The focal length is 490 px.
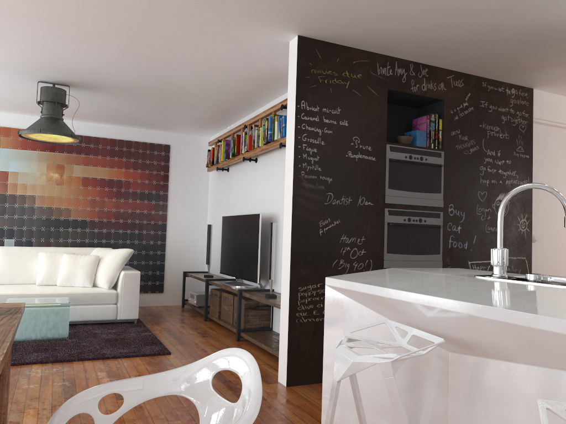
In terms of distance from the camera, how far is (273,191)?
5150mm

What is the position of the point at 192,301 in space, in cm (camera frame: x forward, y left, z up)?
(645, 120, -117)

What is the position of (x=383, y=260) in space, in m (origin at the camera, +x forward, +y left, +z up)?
(3.79, -0.78, -0.38)

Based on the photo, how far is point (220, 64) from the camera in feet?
13.8

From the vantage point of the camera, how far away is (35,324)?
4.46 metres

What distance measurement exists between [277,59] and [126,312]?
3225 millimetres

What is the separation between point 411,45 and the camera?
144 inches

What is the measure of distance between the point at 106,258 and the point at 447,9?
4389 millimetres

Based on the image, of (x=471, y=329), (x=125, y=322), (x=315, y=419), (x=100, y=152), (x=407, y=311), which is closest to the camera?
(x=471, y=329)

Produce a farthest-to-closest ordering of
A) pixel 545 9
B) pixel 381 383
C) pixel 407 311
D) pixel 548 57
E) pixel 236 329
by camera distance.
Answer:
pixel 236 329
pixel 548 57
pixel 545 9
pixel 381 383
pixel 407 311

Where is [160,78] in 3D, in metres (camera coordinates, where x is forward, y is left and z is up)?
(4.65, 1.16, 1.27)

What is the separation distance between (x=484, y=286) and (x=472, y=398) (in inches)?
16.6

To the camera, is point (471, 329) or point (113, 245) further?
point (113, 245)

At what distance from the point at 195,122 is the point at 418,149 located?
339cm

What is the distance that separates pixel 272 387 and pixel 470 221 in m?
2.18

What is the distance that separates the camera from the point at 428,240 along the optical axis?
3.98 meters

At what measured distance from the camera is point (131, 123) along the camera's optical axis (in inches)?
260

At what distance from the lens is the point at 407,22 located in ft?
10.7

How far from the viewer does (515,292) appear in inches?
63.8

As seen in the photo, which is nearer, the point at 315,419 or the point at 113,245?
the point at 315,419

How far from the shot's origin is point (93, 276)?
5462 millimetres

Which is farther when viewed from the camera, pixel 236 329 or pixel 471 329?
pixel 236 329

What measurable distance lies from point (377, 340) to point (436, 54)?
112 inches
